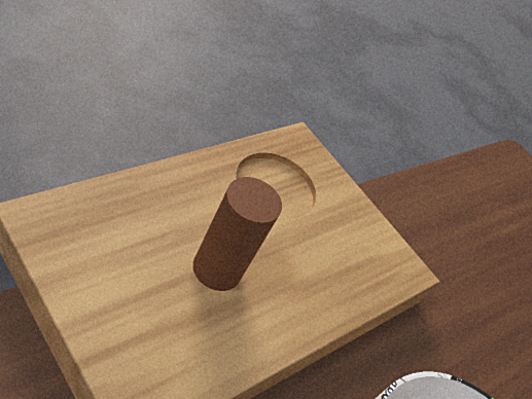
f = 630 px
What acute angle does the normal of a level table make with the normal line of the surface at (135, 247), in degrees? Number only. 0
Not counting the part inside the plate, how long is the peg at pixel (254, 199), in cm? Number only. 5.1
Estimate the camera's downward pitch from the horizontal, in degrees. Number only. 44
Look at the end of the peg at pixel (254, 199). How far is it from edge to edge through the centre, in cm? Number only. 2.3
